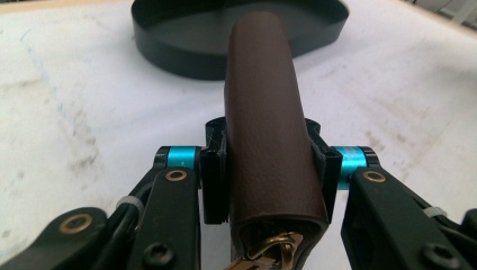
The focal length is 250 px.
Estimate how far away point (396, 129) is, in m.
0.229
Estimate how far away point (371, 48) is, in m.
0.335
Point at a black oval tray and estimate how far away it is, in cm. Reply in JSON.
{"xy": [182, 27], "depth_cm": 29.0}
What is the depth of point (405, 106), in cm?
25.6
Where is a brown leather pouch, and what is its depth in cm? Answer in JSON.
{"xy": [277, 205], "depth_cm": 7.3}
